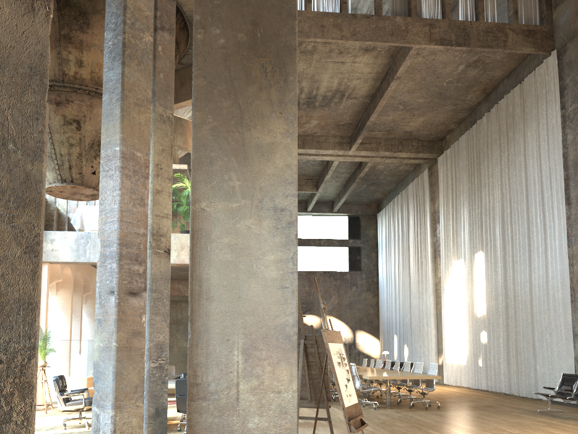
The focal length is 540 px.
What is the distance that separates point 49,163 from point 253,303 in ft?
14.0

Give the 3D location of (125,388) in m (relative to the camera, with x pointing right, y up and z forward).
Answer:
(-1.38, -1.44, 4.43)

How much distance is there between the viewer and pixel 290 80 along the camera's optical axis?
600cm

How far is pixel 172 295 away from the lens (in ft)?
63.0

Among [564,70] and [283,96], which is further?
[564,70]

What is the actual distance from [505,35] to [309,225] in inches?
1768

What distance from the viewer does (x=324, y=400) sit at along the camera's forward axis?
288 inches

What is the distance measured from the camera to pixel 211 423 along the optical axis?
5.07m

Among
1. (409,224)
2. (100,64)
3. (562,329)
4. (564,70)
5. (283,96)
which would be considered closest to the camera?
(283,96)

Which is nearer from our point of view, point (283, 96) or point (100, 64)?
point (283, 96)

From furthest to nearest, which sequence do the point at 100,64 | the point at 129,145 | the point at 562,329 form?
the point at 562,329 > the point at 100,64 > the point at 129,145

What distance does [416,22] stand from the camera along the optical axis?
14275 mm

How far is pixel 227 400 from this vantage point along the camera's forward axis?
5138 mm

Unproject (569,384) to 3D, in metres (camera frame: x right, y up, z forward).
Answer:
(5.90, -3.50, 11.08)

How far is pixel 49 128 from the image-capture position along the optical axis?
7783 millimetres

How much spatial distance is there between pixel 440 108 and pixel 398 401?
10.4 meters

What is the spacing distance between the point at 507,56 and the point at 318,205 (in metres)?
15.4

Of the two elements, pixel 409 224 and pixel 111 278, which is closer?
pixel 111 278

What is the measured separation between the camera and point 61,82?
7.65m

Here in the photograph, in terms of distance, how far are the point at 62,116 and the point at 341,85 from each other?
1101 centimetres

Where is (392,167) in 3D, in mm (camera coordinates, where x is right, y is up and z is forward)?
(4558, 2143, 24679)

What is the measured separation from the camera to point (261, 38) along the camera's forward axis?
608 cm

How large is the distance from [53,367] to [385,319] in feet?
57.9
